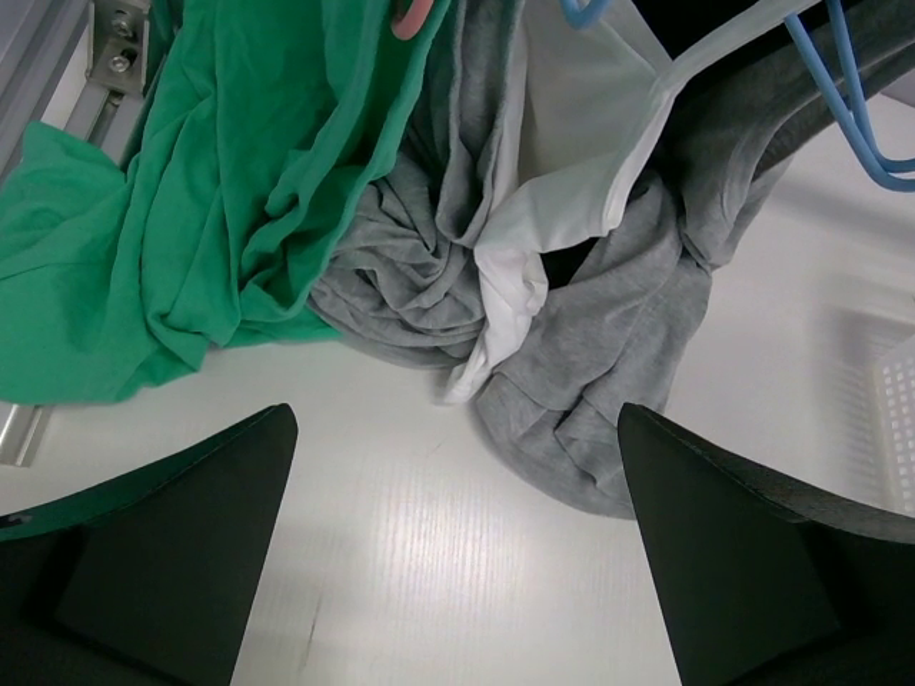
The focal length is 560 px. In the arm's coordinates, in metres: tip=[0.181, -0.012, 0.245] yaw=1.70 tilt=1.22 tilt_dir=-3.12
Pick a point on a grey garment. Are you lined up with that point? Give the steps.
Grey garment: at (608, 339)
Spot straight below the gripper: (360, 487)
Error right in the image ≈ 0.161 m
Error up in the image ≈ 0.101 m
Image right, in the arm's axes = (cos(yaw), sin(yaw)) = (cos(1.70), sin(1.70)) = (-0.129, 0.992)
Image up, in the arm's axes = (-sin(yaw), cos(yaw)) = (-0.992, -0.129)
Move = error right · image right + error up · image up = 0.161 · (-0.129, 0.992) + 0.101 · (-0.992, -0.129) = (-0.121, 0.147) m
New position = tip + move = (0.181, -0.012) + (-0.121, 0.147) = (0.060, 0.135) m
Distance to move = √((-0.121)² + 0.147²) = 0.190 m
Lined up (within 0.02 m)? 0.190 ≥ 0.02, so no
